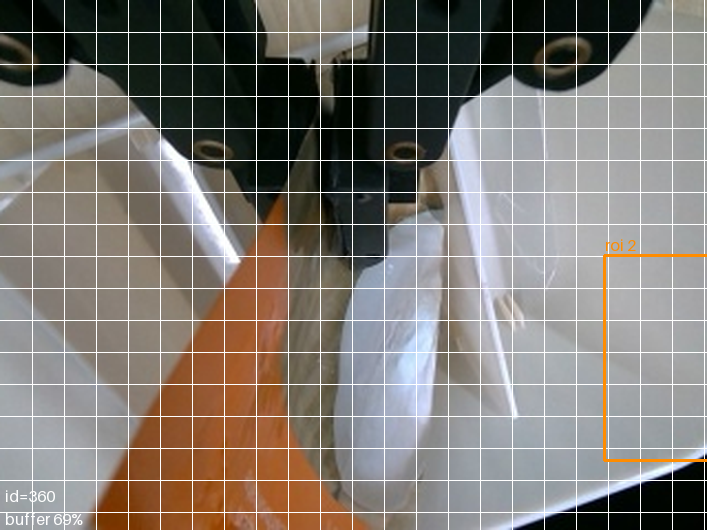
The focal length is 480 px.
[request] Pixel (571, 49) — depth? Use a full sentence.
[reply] In camera coordinates, pixel (571, 49) has a depth of 5 centimeters.
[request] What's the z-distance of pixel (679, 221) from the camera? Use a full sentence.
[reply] The distance from the camera to pixel (679, 221) is 13 centimeters.
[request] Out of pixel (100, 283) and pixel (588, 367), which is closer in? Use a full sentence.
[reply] Of pixel (100, 283) and pixel (588, 367), the lower depth value goes to pixel (100, 283).
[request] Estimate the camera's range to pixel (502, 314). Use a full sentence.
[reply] The distance between the lens and pixel (502, 314) is 21 centimeters.
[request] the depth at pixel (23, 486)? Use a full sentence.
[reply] The scene depth at pixel (23, 486) is 17 centimeters.
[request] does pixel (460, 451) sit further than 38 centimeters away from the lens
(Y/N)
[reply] N
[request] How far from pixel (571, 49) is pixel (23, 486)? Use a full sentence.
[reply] Going straight from pixel (23, 486) to pixel (571, 49) covers 21 centimeters.
